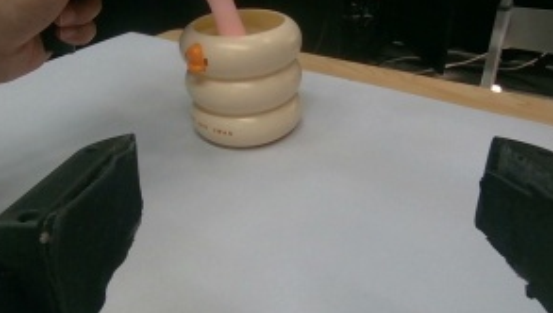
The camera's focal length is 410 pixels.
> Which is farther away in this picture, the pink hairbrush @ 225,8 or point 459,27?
It would be point 459,27.
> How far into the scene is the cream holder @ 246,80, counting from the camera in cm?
32.0 centimeters from the camera.
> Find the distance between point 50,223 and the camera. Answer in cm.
6.1 centimeters from the camera.
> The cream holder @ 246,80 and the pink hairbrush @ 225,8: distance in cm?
Approximately 6.3 centimeters.
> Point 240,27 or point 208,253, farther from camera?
I'd go with point 240,27.
